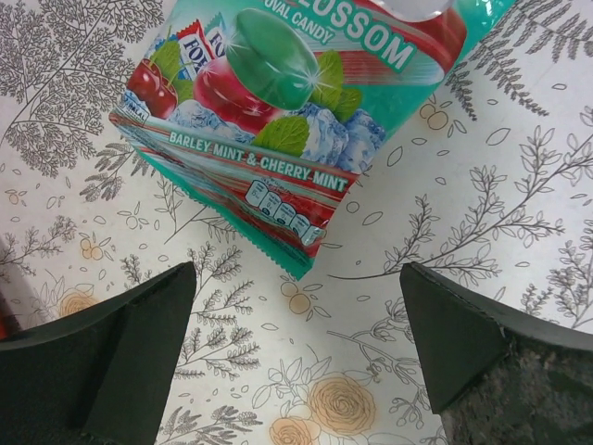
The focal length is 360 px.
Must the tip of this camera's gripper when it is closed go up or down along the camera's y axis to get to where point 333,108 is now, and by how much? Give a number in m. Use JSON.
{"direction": "up", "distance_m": 0.068}

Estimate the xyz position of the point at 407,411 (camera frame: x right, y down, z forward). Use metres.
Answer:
(0.059, 0.102, 0.199)

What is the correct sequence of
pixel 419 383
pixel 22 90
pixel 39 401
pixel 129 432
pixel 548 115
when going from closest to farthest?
pixel 39 401, pixel 129 432, pixel 548 115, pixel 419 383, pixel 22 90

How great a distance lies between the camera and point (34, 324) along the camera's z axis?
0.853 feet

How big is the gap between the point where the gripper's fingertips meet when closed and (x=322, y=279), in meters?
0.050

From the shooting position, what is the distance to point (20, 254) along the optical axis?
250mm

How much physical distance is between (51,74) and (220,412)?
0.233m

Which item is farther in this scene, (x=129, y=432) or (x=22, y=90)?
(x=22, y=90)

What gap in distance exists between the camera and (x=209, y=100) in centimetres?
16.7

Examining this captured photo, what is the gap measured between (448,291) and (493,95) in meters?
0.102

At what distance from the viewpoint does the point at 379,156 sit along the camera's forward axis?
17.7 cm

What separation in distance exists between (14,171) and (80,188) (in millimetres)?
53

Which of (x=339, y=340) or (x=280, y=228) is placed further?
(x=339, y=340)

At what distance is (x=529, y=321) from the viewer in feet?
0.282

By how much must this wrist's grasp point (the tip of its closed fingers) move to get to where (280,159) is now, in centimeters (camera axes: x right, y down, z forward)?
(-0.8, -4.9, 1.4)

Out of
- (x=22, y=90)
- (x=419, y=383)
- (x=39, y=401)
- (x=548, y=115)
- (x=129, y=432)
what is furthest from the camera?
(x=22, y=90)

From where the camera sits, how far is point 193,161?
0.581ft

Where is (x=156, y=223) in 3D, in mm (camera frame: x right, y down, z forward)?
(-86, -2, 217)

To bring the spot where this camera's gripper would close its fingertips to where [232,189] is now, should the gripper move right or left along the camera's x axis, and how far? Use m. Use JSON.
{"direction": "left", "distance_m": 0.032}

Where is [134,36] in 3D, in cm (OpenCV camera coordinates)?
(-9.0, -10.4, 19.7)

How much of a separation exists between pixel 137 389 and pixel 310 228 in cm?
9.4

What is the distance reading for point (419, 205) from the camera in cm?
17.6

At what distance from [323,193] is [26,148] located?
203 mm

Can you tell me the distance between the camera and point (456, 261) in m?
0.177

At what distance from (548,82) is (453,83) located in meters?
0.038

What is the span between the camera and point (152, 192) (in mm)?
213
